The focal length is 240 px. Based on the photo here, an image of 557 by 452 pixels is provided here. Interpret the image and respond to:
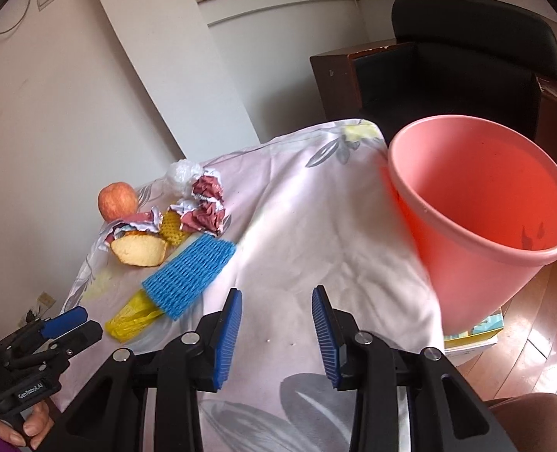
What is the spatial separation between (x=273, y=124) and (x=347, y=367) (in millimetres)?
1204

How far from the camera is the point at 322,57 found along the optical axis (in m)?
0.626

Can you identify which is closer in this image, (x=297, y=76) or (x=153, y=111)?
(x=153, y=111)

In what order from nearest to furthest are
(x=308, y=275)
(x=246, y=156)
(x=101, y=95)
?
(x=308, y=275), (x=246, y=156), (x=101, y=95)

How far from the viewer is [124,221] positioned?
0.827 ft

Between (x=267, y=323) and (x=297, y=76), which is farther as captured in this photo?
(x=297, y=76)

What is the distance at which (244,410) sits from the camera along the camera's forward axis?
12.5 centimetres

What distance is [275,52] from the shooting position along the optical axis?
2.999ft

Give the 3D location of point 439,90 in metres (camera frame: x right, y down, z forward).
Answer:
(0.632, -0.535, 0.657)

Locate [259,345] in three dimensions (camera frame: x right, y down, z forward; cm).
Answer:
(-1.4, 8.8, 15.9)

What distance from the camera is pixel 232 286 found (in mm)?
207

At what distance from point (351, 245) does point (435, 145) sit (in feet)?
0.634

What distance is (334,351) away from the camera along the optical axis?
7.2 centimetres

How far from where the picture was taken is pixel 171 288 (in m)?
0.187

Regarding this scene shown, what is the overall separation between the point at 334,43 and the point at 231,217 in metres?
1.302

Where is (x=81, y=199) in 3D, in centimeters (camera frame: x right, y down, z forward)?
(-78.3, -11.1, 70.2)

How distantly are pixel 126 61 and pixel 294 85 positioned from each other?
2.647ft

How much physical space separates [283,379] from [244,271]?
0.106 meters

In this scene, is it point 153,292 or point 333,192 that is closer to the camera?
point 153,292

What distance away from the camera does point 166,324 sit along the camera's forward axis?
193 millimetres

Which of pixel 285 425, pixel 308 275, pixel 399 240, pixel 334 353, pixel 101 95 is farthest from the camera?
pixel 101 95

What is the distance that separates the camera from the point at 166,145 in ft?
2.634

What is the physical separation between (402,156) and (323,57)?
62.0cm
